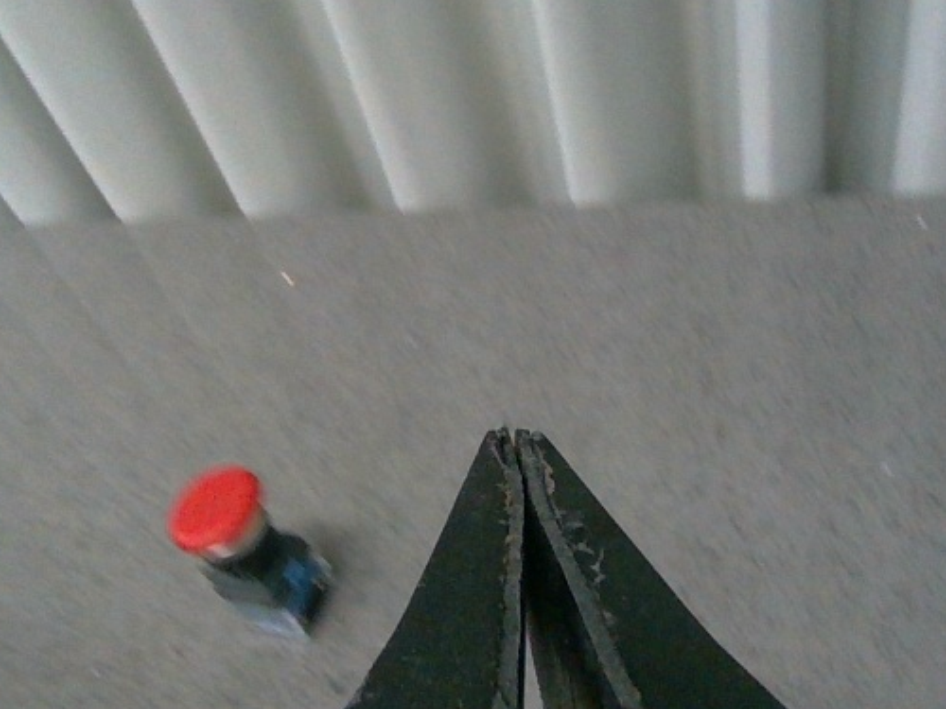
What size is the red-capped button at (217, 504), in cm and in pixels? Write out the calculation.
Actual size ≈ 3.4 cm
Edge pixels: (187, 550), (241, 470)
Apparent size = sqrt((241 - 187)^2 + (550 - 470)^2) = 97 px
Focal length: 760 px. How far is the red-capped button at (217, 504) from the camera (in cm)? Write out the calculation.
Depth = focal length * actual size / apparent size = 760 * 3.4 / 97 = 26.6 cm
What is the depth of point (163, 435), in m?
0.46
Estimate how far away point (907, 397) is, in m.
0.33
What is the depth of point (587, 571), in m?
0.07
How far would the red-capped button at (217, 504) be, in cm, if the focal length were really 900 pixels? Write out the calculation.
Depth = focal length * actual size / apparent size = 900 * 3.4 / 97 = 31.5 cm
